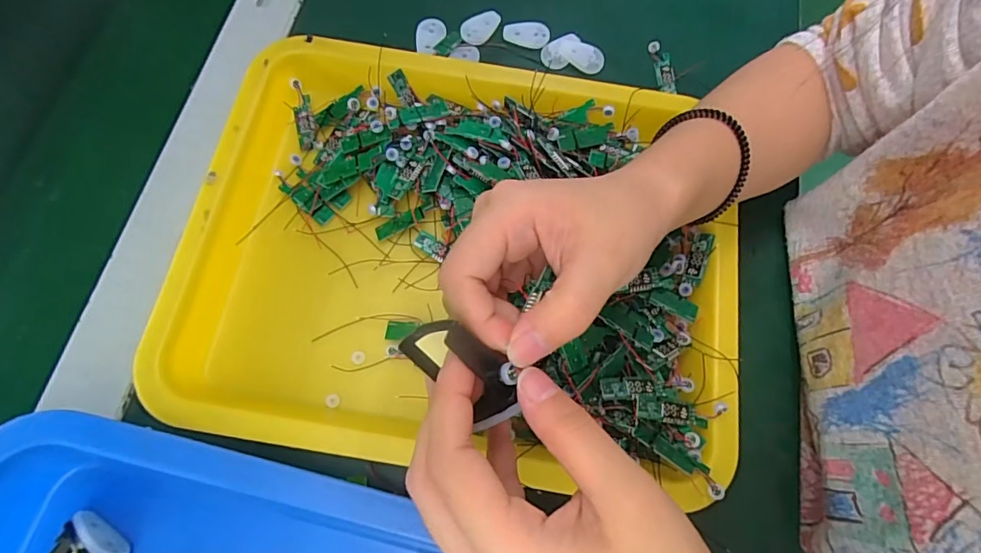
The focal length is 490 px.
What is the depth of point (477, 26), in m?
0.379
